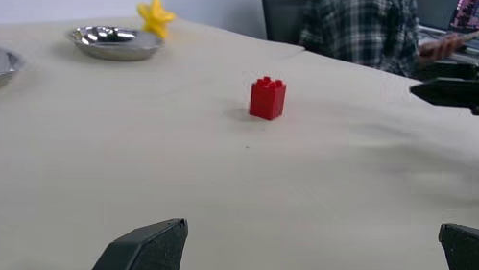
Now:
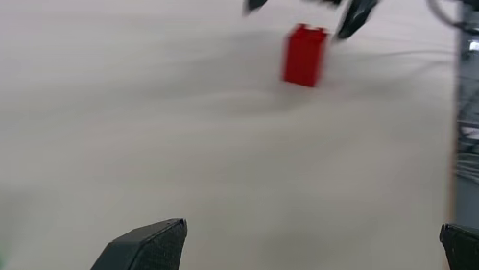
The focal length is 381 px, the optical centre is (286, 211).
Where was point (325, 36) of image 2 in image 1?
moved
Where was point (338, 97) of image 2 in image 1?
[386, 210]
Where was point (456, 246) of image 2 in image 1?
on the gripper
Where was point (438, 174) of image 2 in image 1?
out of view
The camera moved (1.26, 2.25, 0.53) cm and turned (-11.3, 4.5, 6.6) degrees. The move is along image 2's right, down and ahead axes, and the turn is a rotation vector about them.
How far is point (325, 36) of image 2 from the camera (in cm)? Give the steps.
Same point in image 1: it moved, so can't triangulate
Depth ≈ 30.2 cm
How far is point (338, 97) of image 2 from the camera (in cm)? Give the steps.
Same point in image 1: (386, 210)
Lens distortion: small
Without the rotation = (386, 210) rotated by (11.3, -4.5, -6.6) degrees = (351, 125)
Parallax in y = 125 − 97 = 28 px
Pixels from centre = 125 − 211 = -86 px
Depth = (focal length × move down − pixels from centre × move ahead) ÷ parallax = (381 × 2.25 − (-86) × 0.53) ÷ 28 = (857.25 − (-45.58)) ÷ 28 = 902.83 ÷ 28 = 32.2 cm
